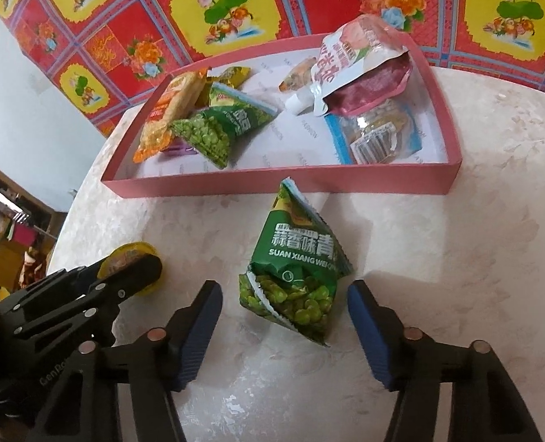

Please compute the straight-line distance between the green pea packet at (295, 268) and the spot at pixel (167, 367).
approx. 63 millimeters
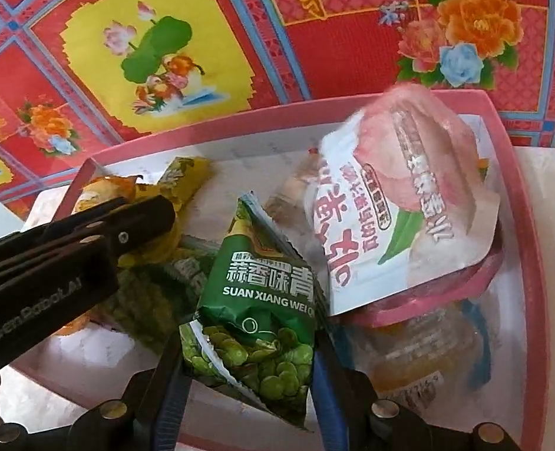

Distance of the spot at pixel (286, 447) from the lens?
approx. 126 millimeters
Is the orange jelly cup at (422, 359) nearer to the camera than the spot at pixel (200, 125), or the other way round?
the orange jelly cup at (422, 359)
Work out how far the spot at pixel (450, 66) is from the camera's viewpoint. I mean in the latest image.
approx. 153 millimeters
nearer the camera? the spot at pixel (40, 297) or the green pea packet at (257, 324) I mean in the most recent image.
the spot at pixel (40, 297)
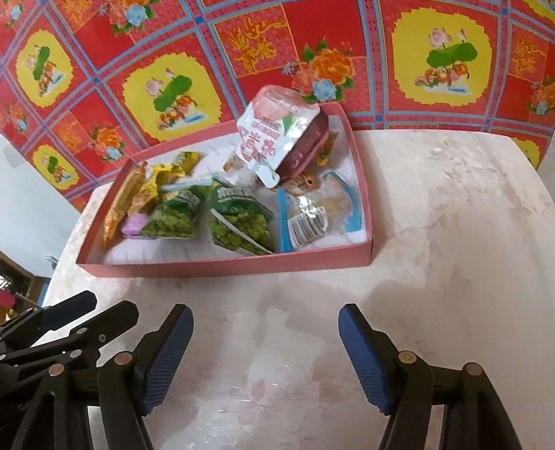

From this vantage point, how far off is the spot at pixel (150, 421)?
approx. 124 millimeters
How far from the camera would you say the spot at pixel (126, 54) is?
approx. 183 millimeters
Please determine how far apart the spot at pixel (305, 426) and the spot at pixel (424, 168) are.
approx. 221 millimeters
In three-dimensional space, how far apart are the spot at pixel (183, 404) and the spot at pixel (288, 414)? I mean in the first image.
approx. 67 millimeters
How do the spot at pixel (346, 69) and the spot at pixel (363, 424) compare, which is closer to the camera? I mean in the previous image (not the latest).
the spot at pixel (363, 424)
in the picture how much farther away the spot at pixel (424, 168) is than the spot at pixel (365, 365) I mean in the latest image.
approx. 118 millimeters
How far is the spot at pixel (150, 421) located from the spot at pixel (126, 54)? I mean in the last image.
approx. 341 millimeters
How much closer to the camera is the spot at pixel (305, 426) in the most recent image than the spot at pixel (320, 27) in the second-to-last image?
44 millimeters
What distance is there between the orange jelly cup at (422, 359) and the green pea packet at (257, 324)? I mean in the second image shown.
approx. 55 millimeters
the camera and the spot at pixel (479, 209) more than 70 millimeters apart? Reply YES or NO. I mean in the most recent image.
YES
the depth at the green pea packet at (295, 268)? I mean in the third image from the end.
approx. 101 millimeters
